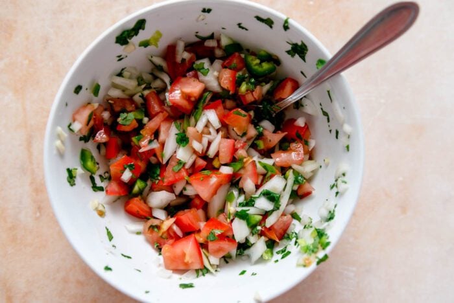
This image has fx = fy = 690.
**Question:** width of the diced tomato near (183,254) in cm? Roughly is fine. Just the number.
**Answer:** 2

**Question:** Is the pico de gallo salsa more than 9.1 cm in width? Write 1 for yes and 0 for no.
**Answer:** 1

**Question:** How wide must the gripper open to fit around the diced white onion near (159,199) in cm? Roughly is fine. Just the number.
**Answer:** 1

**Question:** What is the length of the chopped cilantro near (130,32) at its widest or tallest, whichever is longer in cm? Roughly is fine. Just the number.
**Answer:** 2

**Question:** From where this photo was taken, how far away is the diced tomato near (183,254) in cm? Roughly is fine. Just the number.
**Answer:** 40

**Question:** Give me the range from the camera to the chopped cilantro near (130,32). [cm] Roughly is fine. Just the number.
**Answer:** 39

